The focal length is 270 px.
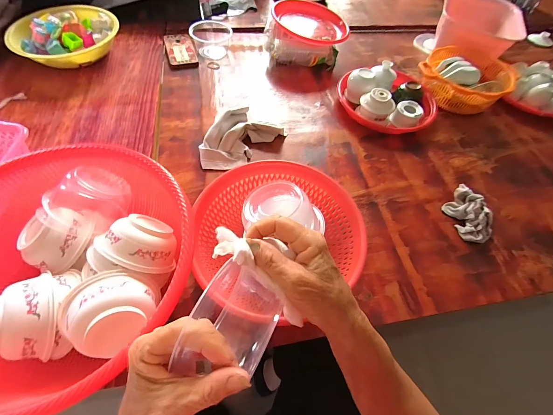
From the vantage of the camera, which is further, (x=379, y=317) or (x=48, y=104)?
(x=48, y=104)

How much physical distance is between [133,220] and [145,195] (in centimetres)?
6.6

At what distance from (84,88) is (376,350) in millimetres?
828

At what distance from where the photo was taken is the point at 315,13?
2.589 feet

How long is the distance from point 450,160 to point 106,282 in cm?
70.4

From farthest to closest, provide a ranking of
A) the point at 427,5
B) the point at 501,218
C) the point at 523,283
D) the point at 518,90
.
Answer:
the point at 427,5
the point at 518,90
the point at 501,218
the point at 523,283

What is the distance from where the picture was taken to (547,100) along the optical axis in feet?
2.266

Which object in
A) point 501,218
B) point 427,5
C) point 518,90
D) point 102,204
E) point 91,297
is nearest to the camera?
point 91,297

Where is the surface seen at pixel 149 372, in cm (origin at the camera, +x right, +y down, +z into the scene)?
(-9.3, 12.1, 19.8)

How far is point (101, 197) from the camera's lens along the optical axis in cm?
42.7

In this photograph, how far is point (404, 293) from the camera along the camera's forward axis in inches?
17.98

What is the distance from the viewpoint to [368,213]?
0.535 m

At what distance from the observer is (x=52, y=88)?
67.0 centimetres

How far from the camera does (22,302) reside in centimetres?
31.8

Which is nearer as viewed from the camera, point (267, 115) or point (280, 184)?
point (280, 184)

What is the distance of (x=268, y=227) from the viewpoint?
0.247 m

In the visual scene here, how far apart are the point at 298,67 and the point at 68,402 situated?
825 millimetres

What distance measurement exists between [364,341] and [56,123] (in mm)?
744

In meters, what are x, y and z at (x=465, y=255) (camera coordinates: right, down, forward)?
(0.353, 0.089, 0.503)

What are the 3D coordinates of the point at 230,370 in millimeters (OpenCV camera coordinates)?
(-33, 116, 193)

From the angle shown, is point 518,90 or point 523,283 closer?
point 523,283

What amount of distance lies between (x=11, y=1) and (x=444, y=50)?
1.158 metres

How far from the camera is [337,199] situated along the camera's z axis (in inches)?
17.69
